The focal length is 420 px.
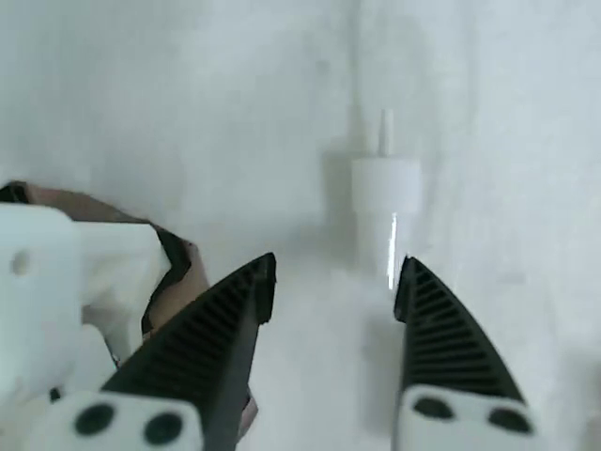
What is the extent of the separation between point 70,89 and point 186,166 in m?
0.06

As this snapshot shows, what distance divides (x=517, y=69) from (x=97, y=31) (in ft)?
0.58

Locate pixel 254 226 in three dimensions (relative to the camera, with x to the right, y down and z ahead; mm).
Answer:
(-23, 1, 175)

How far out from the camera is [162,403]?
76 millimetres

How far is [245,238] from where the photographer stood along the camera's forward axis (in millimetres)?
176

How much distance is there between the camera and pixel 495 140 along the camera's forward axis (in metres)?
0.17

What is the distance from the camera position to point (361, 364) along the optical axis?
16.9cm

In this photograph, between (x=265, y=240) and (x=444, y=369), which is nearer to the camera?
(x=444, y=369)

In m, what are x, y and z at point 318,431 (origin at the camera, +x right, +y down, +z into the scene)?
(0.004, 0.083, 0.171)

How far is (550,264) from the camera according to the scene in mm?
164

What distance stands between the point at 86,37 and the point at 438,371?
195mm

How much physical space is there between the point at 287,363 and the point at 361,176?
8.1cm

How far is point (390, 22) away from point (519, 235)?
0.327ft

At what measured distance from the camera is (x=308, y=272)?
0.566 feet

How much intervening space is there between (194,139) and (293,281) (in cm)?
7.3

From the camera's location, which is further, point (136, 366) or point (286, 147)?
point (286, 147)

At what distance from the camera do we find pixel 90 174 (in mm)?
183

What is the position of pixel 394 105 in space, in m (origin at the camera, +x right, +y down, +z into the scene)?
(0.034, -0.049, 0.172)

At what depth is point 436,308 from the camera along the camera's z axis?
109 millimetres

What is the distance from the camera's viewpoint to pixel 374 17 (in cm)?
17.4
